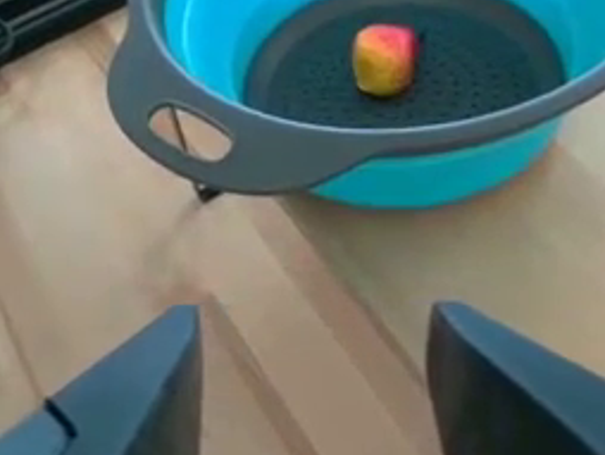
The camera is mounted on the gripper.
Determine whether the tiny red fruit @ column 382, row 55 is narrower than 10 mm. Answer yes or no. No
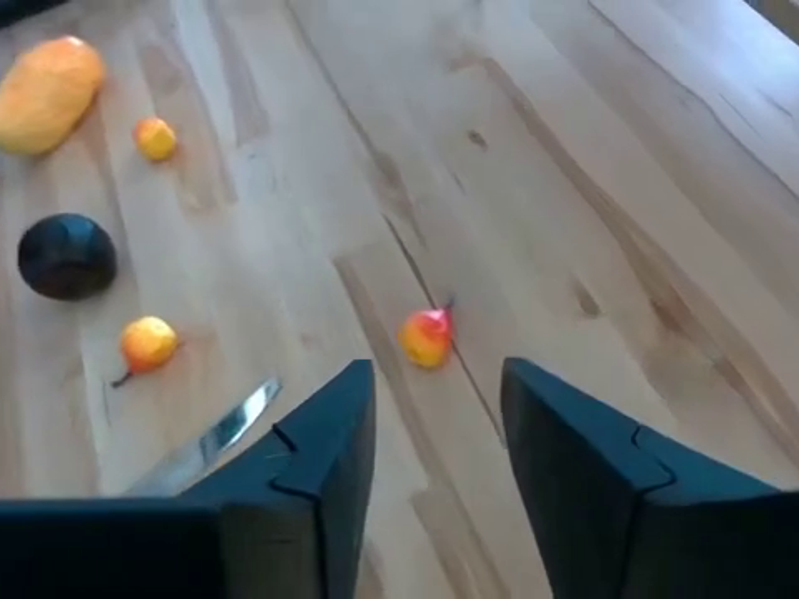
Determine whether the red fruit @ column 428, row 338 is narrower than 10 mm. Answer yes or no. No
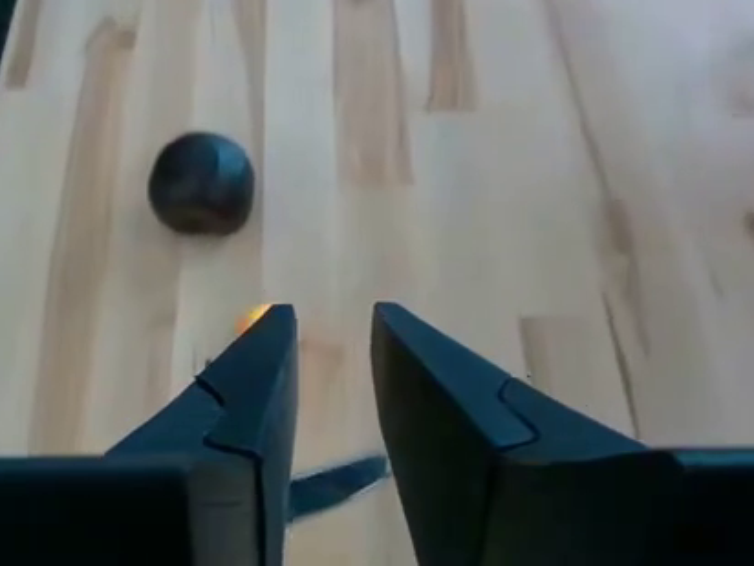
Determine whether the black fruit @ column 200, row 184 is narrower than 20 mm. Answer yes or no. No
